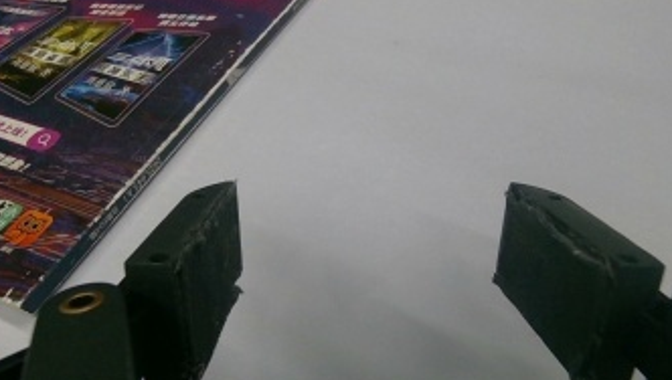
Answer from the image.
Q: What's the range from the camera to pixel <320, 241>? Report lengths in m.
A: Approximately 0.140 meters
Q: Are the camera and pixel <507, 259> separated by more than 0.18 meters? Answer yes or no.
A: No
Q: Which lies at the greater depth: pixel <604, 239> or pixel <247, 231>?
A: Pixel <247, 231>
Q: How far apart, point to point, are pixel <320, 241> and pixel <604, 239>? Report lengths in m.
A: Approximately 0.084 meters
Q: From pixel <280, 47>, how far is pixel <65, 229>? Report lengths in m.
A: Approximately 0.124 meters
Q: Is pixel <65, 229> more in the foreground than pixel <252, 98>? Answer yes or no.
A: Yes
